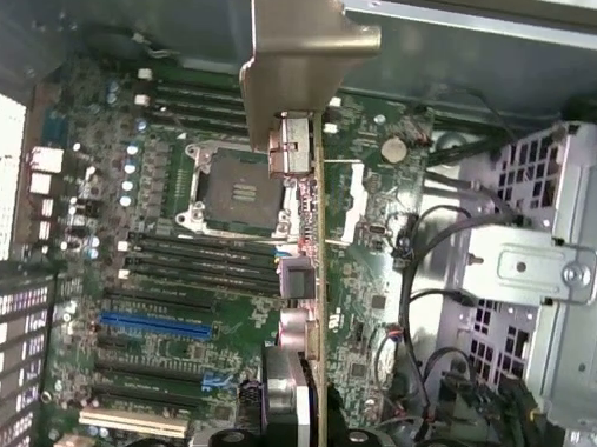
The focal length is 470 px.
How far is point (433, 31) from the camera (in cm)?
23.6
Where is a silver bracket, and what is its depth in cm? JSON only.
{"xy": [521, 267], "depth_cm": 29.7}
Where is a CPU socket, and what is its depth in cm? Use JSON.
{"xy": [238, 202], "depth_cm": 37.2}
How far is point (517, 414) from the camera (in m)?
0.296
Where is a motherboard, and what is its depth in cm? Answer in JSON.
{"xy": [178, 227], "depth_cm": 37.4}
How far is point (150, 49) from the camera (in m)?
0.343
